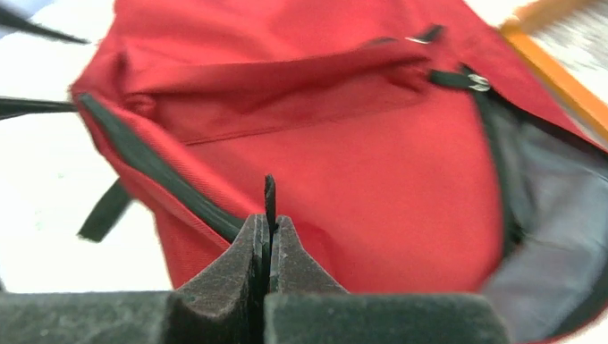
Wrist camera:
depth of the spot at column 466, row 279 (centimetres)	26.8
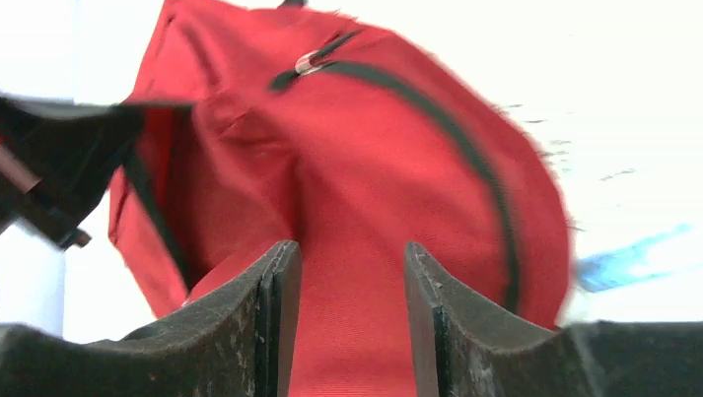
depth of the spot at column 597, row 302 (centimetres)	25.3
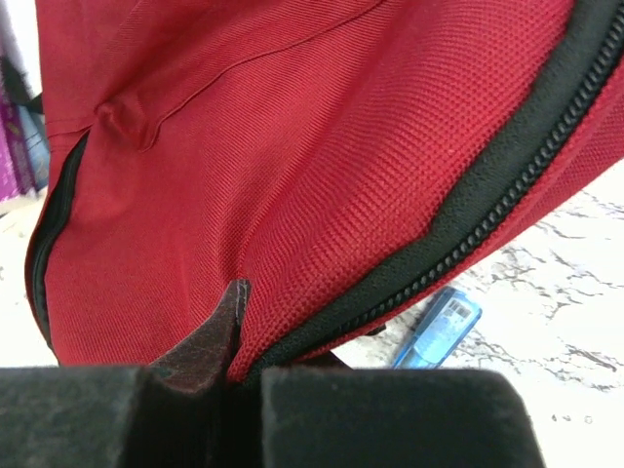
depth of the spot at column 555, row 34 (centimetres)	8.1
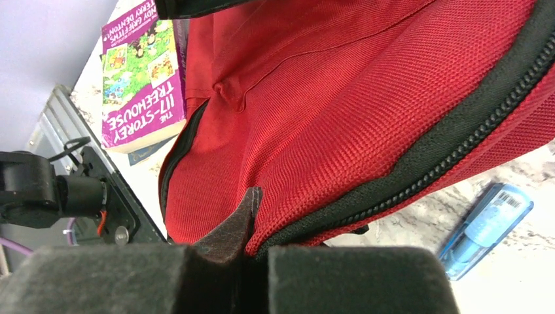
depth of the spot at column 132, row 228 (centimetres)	40.4
